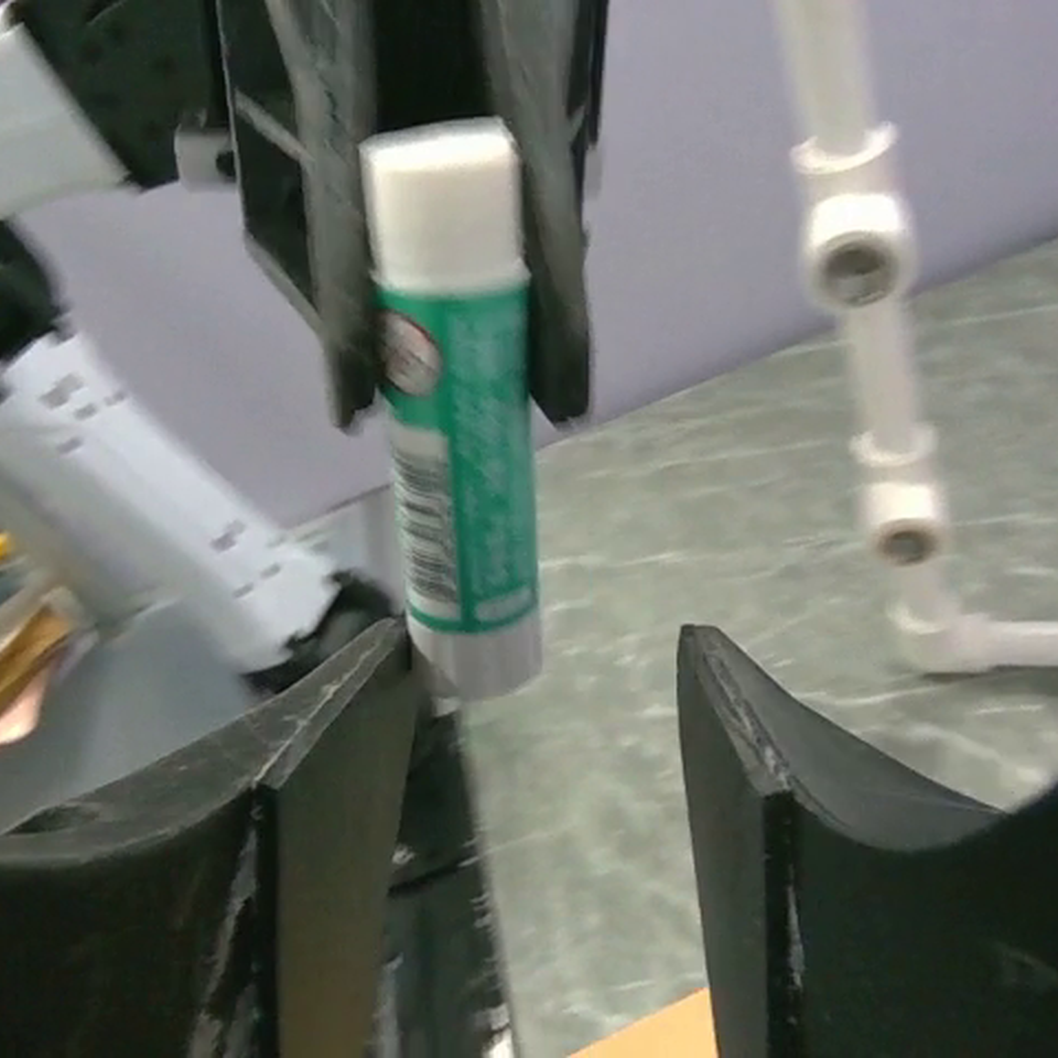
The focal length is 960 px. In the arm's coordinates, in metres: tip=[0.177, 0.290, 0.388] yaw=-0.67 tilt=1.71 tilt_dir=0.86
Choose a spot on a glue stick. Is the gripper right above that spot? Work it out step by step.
Glue stick: pixel (437, 166)
Where the gripper would land: (551, 644)
Offset right in the picture ≈ 0.011 m, after correcting for the viewing angle (in raw pixels, the point is left of the landing spot)
Offset up in the picture ≈ 0.005 m
Picture right, in the arm's axes = (cos(yaw), sin(yaw)) = (cos(-0.67), sin(-0.67)) = (0.784, -0.621)
Picture up, in the arm's axes = (-sin(yaw), cos(yaw)) = (0.621, 0.784)
Move = offset right · picture right + offset up · picture up = 0.011 · (0.784, -0.621) + 0.005 · (0.621, 0.784) = (0.012, -0.003) m
Goal = tip + move = (0.177, 0.290) + (0.012, -0.003) = (0.189, 0.287) m
Length of the move = √(0.012² + (-0.003)²) = 0.012 m
Lined up (within 0.02 m)? 0.012 < 0.02, so yes
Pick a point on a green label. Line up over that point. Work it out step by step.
Green label: pixel (450, 336)
Where the gripper would land: (551, 644)
Offset right in the picture ≈ 0.006 m, after correcting for the viewing angle (in raw pixels, the point is left of the landing spot)
Offset up in the picture ≈ 0.000 m
Picture right, in the arm's axes = (cos(yaw), sin(yaw)) = (cos(-0.67), sin(-0.67)) = (0.784, -0.621)
Picture up, in the arm's axes = (-sin(yaw), cos(yaw)) = (0.621, 0.784)
Move = offset right · picture right + offset up · picture up = 0.006 · (0.784, -0.621) + 0.000 · (0.621, 0.784) = (0.005, -0.004) m
Goal = tip + move = (0.177, 0.290) + (0.005, -0.004) = (0.182, 0.286) m
Length of the move = √(0.005² + (-0.004)²) = 0.006 m
Already lined up (within 0.02 m)? 0.006 < 0.02, so yes
